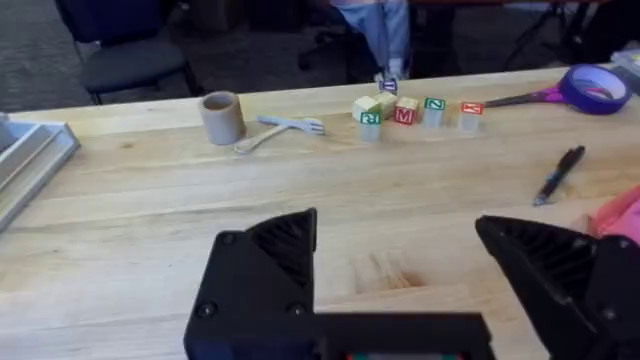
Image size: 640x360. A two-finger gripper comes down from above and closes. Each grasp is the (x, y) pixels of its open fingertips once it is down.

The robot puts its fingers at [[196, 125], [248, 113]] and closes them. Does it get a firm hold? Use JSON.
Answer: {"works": true}

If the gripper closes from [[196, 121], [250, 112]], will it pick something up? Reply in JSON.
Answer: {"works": true}

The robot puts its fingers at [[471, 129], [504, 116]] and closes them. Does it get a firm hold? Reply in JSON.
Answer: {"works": false, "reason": "slips"}

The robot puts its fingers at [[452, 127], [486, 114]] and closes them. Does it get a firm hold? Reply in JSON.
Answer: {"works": true}

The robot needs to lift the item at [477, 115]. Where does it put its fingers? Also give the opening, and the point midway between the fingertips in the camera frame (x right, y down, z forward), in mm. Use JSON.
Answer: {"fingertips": [[450, 116], [486, 123]], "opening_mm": 52, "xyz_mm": [226, -96, 547]}

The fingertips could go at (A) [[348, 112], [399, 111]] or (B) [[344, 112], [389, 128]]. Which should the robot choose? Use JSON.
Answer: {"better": "B", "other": "finger_hits_object"}

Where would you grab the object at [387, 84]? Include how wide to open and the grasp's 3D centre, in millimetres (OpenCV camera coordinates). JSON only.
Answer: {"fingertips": [[351, 103], [393, 123]], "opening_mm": 82, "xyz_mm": [86, -111, 571]}

